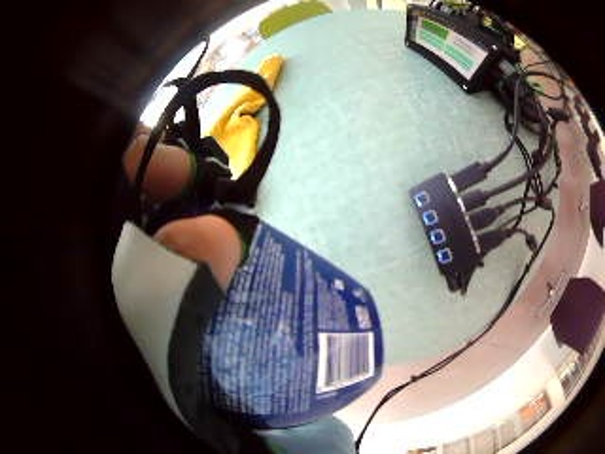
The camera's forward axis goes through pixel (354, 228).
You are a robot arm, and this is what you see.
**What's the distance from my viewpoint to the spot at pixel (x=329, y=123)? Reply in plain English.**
Along the camera's viewing axis, the spot at pixel (x=329, y=123) is 15.6 cm out.

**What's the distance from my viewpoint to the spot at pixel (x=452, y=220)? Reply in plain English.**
Along the camera's viewing axis, the spot at pixel (x=452, y=220) is 11.3 cm out.

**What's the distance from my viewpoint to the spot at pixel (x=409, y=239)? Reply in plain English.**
Along the camera's viewing axis, the spot at pixel (x=409, y=239) is 15.7 cm out.

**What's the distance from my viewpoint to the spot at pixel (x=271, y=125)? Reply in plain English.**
Along the camera's viewing axis, the spot at pixel (x=271, y=125) is 17.1 cm out.

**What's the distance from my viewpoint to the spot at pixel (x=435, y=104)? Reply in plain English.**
Along the camera's viewing axis, the spot at pixel (x=435, y=104) is 12.1 cm out.

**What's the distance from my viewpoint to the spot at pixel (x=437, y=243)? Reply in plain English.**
Along the camera's viewing axis, the spot at pixel (x=437, y=243) is 12.3 cm out.

